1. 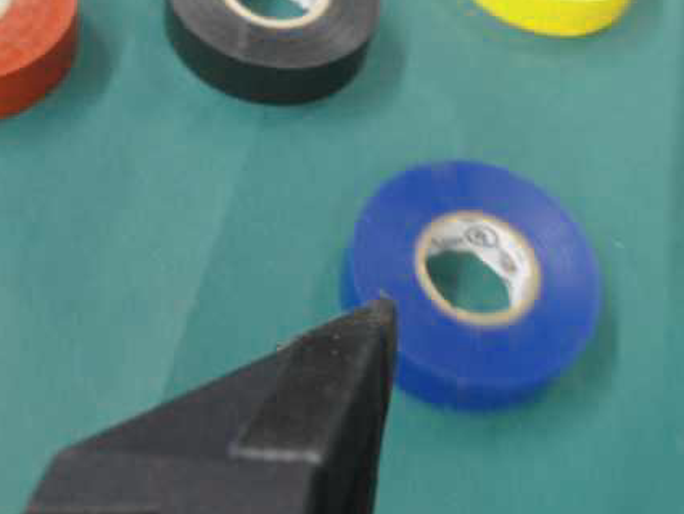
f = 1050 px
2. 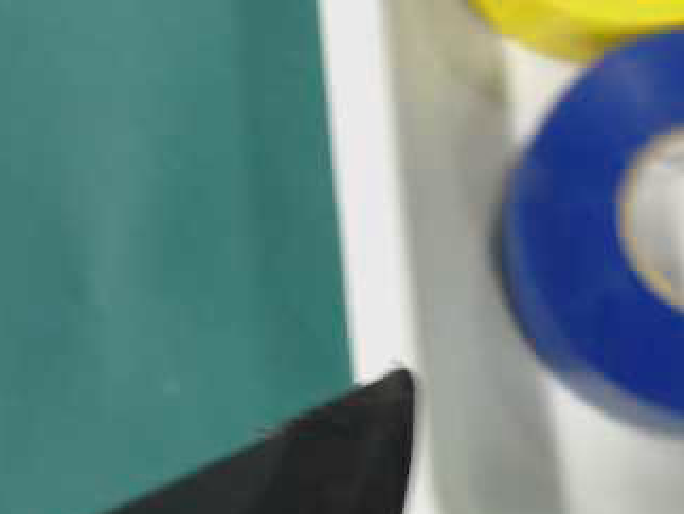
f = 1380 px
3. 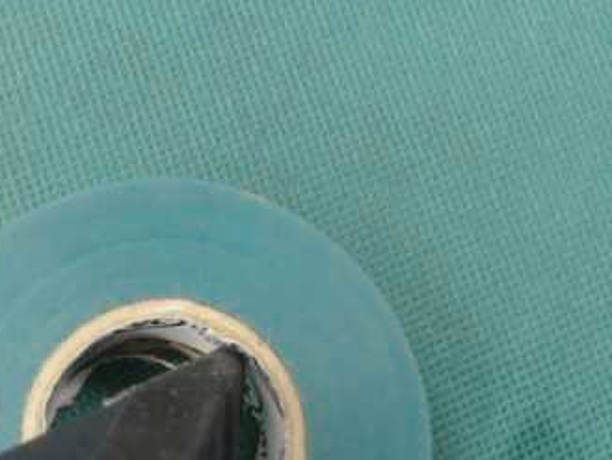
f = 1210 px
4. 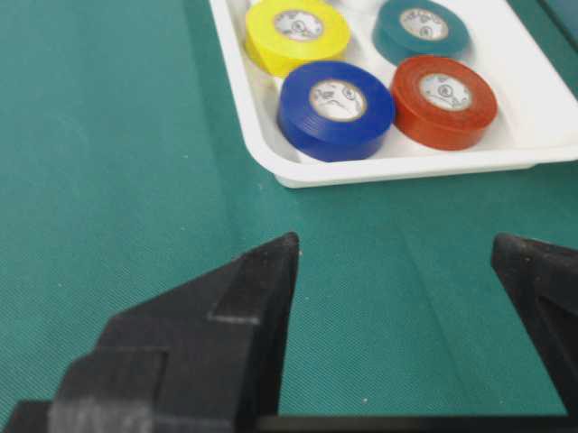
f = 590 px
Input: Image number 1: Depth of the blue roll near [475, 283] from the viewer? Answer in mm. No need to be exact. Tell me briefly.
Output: Approximately 322 mm.
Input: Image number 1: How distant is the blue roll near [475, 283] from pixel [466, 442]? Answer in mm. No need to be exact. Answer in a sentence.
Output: It comes to 53 mm.
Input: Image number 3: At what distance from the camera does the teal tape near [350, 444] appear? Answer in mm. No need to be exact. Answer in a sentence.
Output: It's 159 mm away.
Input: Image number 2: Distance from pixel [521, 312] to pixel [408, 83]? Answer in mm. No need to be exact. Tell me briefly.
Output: roughly 49 mm
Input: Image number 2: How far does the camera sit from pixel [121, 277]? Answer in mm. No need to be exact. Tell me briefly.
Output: Maybe 255 mm.
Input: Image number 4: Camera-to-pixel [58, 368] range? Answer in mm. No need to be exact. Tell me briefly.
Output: Close to 272 mm.
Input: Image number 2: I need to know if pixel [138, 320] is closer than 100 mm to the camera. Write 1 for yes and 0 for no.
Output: 0
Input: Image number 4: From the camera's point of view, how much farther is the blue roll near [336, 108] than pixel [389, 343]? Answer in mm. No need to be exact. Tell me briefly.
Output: 65 mm behind.
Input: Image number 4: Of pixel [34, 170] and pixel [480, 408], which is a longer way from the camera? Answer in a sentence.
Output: Pixel [34, 170] is farther.
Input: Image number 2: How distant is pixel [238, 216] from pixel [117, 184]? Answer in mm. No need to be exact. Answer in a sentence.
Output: I get 23 mm.
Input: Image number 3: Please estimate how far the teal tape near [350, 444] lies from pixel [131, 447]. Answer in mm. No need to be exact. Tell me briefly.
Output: Straight line: 55 mm.
